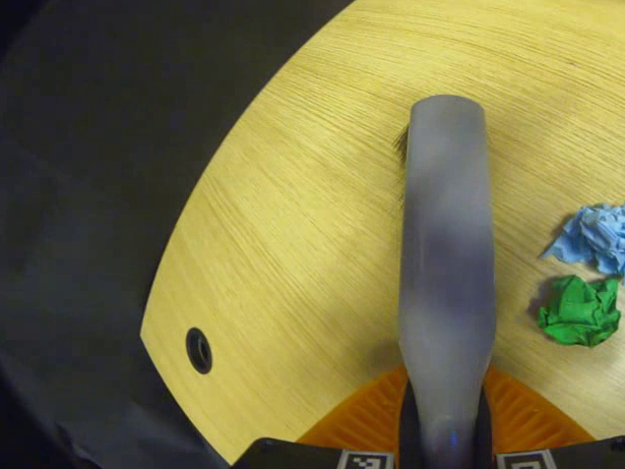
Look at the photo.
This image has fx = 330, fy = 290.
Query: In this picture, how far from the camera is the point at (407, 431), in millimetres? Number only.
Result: 86
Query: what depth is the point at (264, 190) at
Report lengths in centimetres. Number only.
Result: 24.0
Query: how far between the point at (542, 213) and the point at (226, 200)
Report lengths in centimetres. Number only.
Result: 23.2
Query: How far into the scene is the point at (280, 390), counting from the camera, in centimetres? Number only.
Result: 20.8
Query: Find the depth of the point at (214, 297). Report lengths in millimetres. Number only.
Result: 256
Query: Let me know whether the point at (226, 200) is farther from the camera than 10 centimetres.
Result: Yes.
